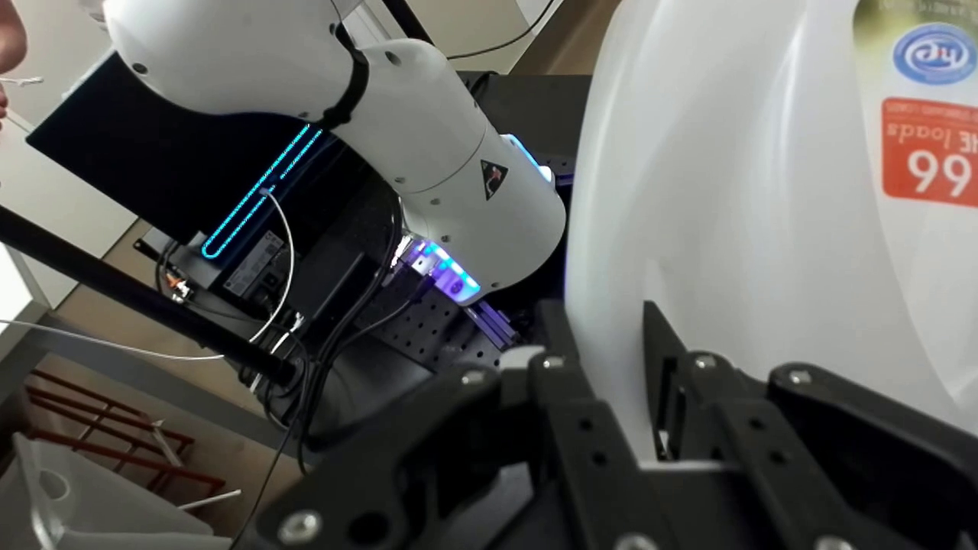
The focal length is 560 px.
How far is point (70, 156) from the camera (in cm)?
60.5
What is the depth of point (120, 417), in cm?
182.8
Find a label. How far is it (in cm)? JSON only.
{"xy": [246, 273], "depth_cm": 79.8}
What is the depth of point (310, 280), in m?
0.763
